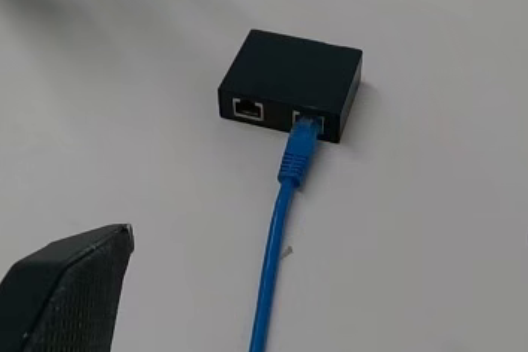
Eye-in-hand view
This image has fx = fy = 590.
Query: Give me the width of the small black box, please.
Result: 5.6cm
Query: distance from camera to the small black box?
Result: 25.6cm
